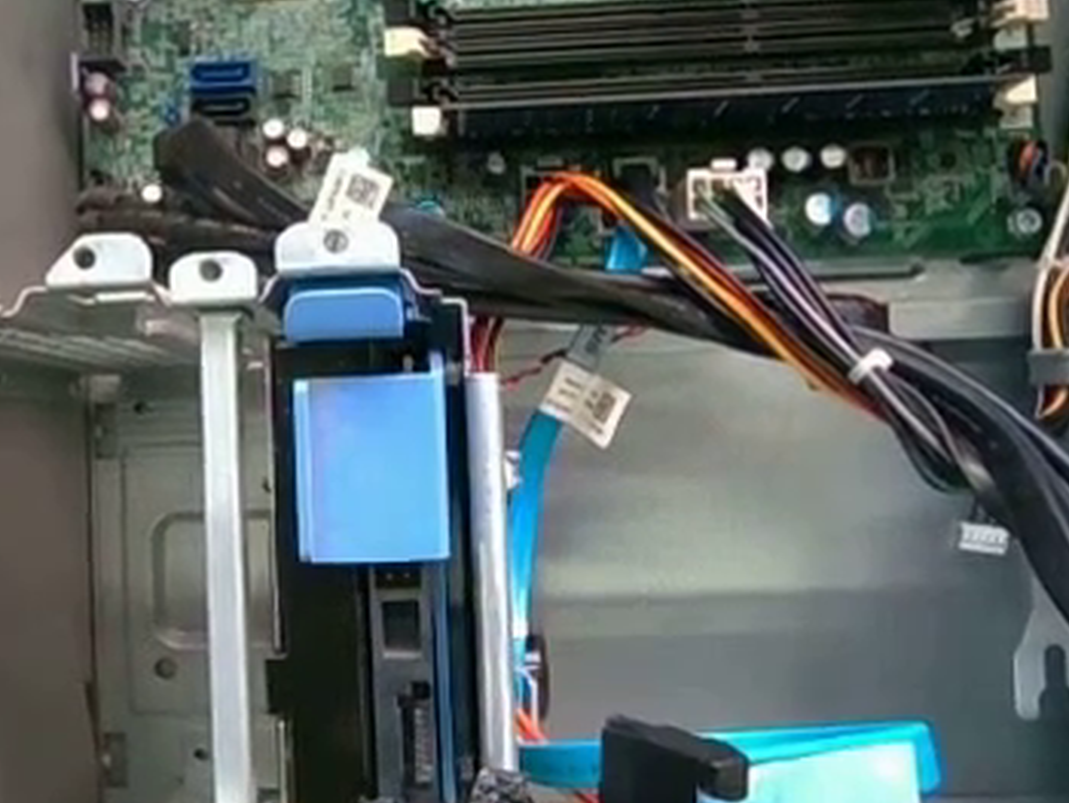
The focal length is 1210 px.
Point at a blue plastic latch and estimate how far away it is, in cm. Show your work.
Position in the image: (371, 435)
Opposite edges: (367, 377), (376, 563)
Size in pixels = √((376 − 367)² + (563 − 377)²) = 186 px
True size ≈ 2.6 cm
Depth = focal length × true size / size in pixels = 1210 × 2.6 / 186 = 16.9 cm
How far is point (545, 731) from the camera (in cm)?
32.1
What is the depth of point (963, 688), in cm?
31.6
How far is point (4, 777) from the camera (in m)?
0.244
